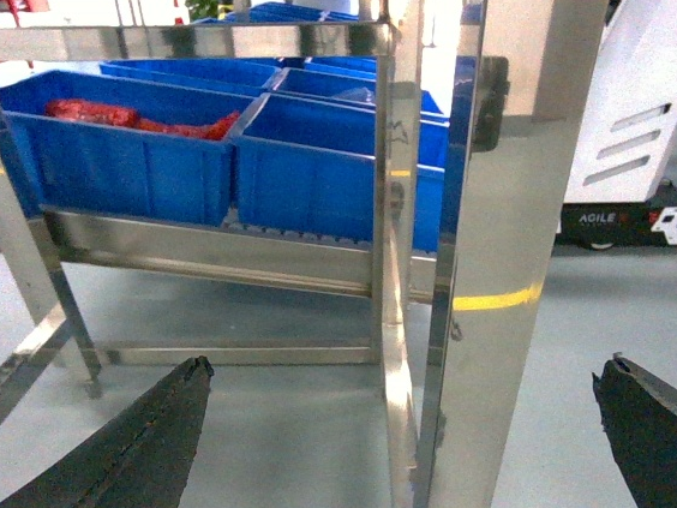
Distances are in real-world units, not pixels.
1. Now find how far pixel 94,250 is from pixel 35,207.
16.0 centimetres
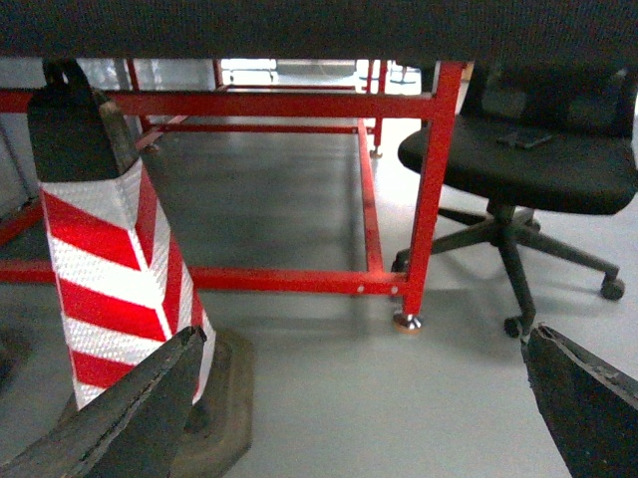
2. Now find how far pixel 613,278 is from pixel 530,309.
34.7 centimetres
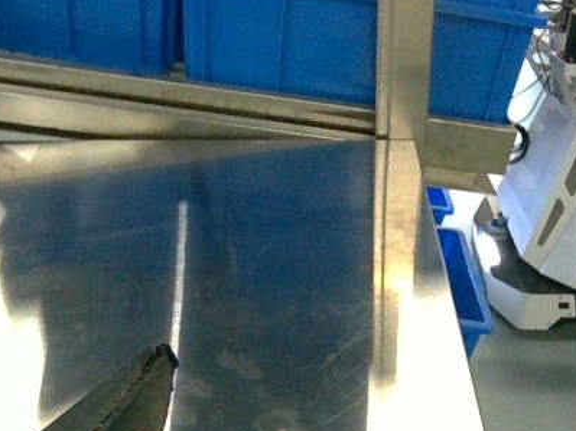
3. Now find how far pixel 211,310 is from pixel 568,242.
126.3 centimetres
